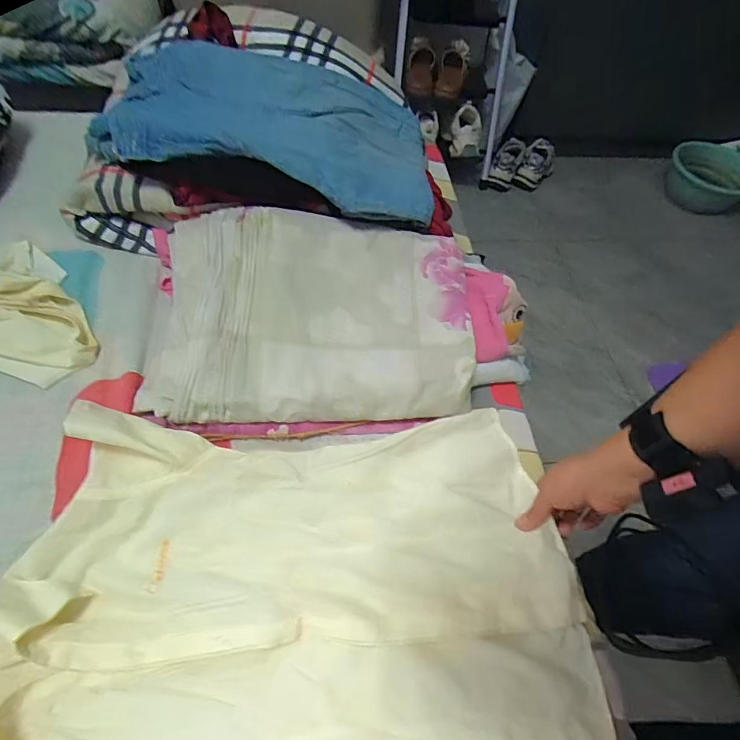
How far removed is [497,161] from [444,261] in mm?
1390

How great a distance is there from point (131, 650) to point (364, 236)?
53.9 centimetres

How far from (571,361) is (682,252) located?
0.788 meters

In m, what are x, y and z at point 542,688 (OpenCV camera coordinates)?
(0.164, 0.302, 0.420)

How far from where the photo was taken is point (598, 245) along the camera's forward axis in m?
1.657

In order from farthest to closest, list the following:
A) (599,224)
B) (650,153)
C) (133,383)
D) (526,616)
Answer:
1. (650,153)
2. (599,224)
3. (133,383)
4. (526,616)

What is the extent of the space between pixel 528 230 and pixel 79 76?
1482 millimetres

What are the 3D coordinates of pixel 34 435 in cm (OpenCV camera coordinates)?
(-39.7, 7.7, 52.3)

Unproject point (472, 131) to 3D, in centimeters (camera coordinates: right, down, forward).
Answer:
(38.1, -88.3, 163.7)

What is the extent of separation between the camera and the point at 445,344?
1.844 feet

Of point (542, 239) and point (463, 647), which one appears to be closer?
point (463, 647)

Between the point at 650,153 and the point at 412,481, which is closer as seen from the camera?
the point at 412,481

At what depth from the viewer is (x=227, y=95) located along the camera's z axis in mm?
604

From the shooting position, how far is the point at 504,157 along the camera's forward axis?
1764mm

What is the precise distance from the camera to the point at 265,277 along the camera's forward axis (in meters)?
0.564

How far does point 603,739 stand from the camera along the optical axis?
41.1 cm

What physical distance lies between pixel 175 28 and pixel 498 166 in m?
1.333

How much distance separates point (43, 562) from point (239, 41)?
2.621 feet

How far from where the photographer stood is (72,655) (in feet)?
1.315

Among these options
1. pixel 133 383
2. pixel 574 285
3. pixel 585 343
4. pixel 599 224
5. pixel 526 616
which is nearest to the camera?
pixel 526 616

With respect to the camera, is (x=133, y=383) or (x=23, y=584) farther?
(x=133, y=383)

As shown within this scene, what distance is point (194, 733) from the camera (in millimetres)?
385

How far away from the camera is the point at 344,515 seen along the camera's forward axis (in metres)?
0.490
